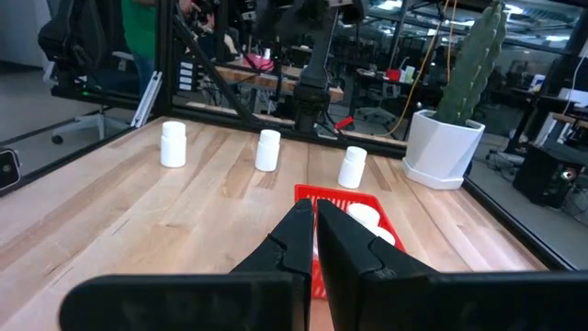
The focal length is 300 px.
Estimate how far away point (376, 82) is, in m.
3.647
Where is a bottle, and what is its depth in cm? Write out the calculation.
Position in the image: (175, 128)
Edges: (173, 121), (173, 167)
Apparent size = 167 - 121 = 46 px
Real size ≈ 7.7 cm
Depth = focal length * real size / apparent size = 300 * 7.7 / 46 = 50.2 cm
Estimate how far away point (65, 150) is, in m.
2.248
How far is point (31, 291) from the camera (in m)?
0.255
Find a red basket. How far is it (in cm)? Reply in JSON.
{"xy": [342, 198], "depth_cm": 39.8}
